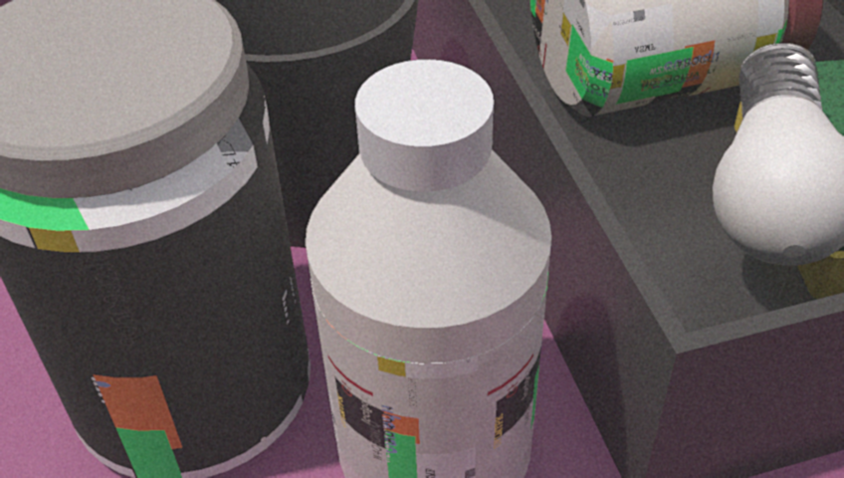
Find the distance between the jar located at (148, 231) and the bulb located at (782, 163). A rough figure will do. 18 centimeters
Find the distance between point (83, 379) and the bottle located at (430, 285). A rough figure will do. 11 centimeters
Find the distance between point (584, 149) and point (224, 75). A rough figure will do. 21 centimeters
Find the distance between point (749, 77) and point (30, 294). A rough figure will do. 24 centimeters
